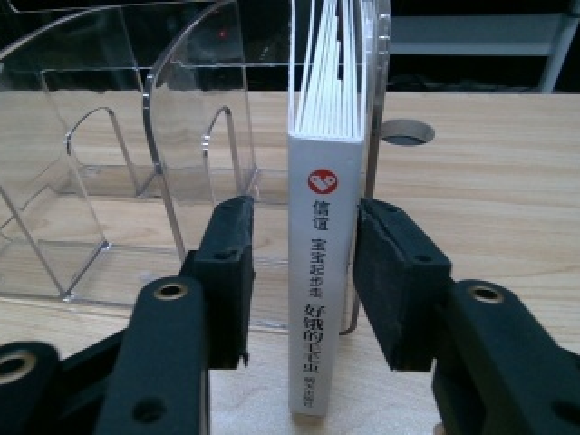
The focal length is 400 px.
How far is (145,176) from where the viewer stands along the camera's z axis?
0.29 metres

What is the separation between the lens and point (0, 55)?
0.16 meters

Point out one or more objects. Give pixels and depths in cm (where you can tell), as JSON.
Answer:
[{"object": "white book", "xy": [325, 272], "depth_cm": 9.2}, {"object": "clear rack", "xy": [96, 182]}]

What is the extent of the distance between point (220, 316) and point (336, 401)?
0.387 ft

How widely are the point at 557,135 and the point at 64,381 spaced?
38.5 centimetres

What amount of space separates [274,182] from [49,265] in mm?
161

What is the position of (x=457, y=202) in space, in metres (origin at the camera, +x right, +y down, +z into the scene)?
(0.113, -0.010, 0.272)

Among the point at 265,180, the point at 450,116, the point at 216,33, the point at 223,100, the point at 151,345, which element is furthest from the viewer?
the point at 450,116

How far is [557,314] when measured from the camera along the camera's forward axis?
201mm

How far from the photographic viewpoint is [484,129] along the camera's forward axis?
34.4 centimetres

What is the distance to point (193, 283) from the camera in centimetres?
7.2

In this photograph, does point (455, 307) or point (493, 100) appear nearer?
point (455, 307)

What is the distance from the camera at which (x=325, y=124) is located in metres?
0.08

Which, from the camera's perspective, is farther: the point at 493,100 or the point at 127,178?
the point at 493,100

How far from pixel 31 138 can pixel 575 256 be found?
0.971ft

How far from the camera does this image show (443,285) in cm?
7.5

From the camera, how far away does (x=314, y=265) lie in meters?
0.09

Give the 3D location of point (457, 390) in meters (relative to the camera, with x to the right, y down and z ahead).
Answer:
(0.029, 0.030, 0.070)
